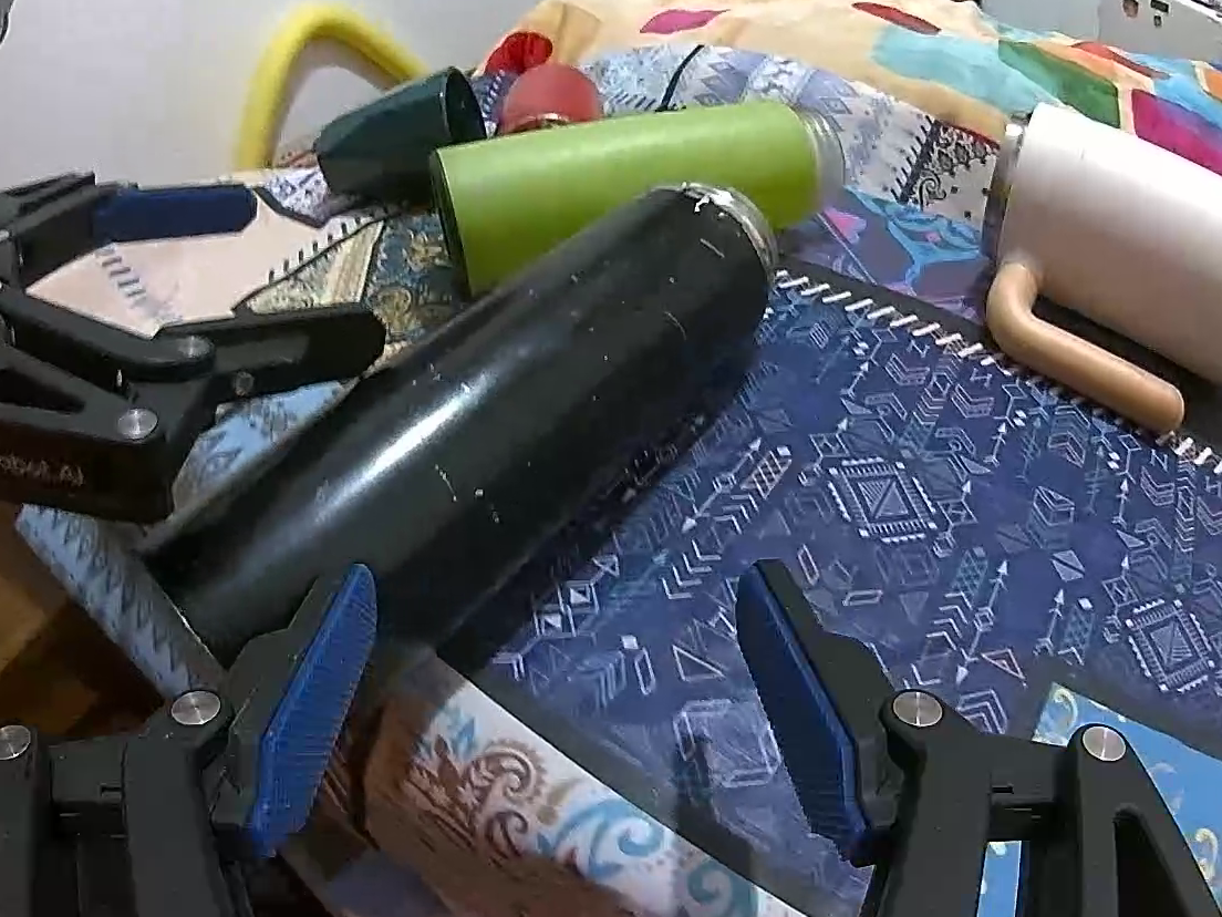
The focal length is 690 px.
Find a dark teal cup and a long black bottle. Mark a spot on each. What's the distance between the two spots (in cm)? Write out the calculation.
Dark teal cup: at (406, 131), depth ≈ 33.2 cm
Long black bottle: at (484, 401), depth ≈ 14.6 cm
Offset across the image ≈ 15.5 cm
Depth offset = 33.2 - 14.6 = 18.6 cm
Total distance = sqrt(offset across the image^2 + depth offset^2) = sqrt(15.5^2 + 18.6^2) = 24.2 cm
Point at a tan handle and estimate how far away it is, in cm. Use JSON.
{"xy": [1074, 358], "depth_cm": 19.3}
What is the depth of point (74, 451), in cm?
8.7
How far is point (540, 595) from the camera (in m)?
0.17
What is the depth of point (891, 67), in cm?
47.2
